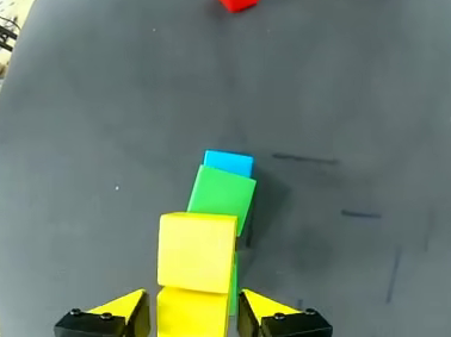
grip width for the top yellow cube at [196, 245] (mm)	30
